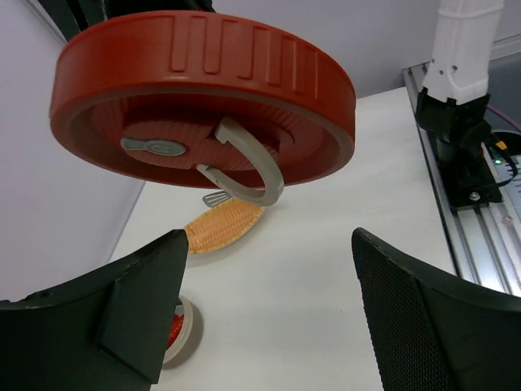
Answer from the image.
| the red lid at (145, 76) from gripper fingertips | 91 mm |
